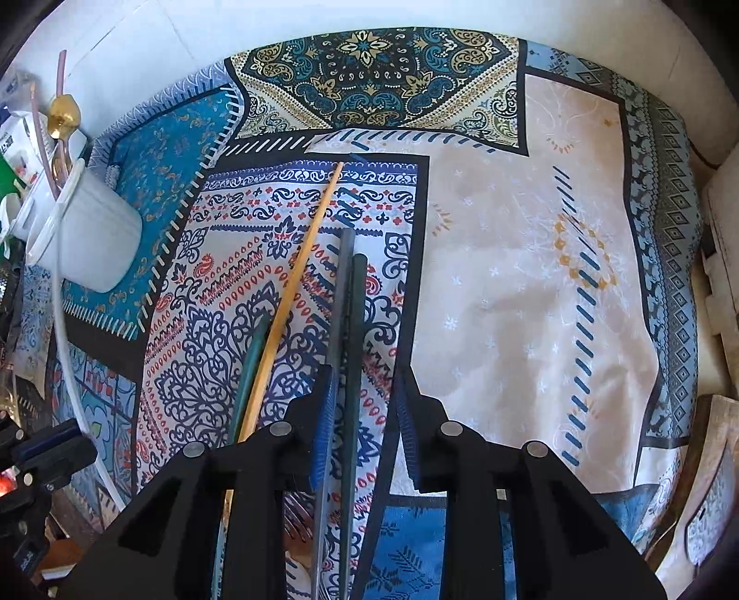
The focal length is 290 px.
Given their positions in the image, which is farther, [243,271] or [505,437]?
[243,271]

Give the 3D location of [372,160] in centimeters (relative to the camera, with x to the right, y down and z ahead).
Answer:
(0.7, -9.4, 17.0)

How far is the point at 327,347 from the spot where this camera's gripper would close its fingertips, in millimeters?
25

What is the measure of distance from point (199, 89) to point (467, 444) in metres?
0.332

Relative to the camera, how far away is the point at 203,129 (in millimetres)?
219

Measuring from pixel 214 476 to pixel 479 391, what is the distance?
11.5cm

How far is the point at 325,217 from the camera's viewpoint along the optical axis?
162 millimetres

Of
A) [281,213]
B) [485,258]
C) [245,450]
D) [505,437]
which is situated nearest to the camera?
[245,450]

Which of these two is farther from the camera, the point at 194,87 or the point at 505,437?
the point at 194,87

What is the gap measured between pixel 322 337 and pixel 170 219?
6.53 inches

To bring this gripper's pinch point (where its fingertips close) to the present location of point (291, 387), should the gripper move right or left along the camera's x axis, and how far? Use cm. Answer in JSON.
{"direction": "left", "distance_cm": 3.6}

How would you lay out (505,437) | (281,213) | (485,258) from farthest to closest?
(281,213), (485,258), (505,437)

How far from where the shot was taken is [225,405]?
13.9cm

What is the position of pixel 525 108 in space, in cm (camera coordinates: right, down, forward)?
(12.6, -15.1, 15.3)

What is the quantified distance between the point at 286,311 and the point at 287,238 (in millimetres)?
45

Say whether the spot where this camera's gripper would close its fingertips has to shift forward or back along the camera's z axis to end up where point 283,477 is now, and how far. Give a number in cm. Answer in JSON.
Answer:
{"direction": "back", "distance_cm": 6.8}

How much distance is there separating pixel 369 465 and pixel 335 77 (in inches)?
10.59

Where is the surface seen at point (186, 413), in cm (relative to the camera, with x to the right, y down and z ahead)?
(-10.6, 6.6, 14.0)

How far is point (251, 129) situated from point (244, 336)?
18.4cm

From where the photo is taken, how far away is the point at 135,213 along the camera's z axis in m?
0.183

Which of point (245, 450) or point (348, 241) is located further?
point (348, 241)

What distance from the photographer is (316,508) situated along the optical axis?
11.1 cm

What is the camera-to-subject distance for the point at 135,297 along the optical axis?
0.170m

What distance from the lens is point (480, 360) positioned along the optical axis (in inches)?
5.01

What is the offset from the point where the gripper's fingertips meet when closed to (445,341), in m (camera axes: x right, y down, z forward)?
(0.039, -0.019, 0.003)

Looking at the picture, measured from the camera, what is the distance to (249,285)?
15.7cm

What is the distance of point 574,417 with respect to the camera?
111mm
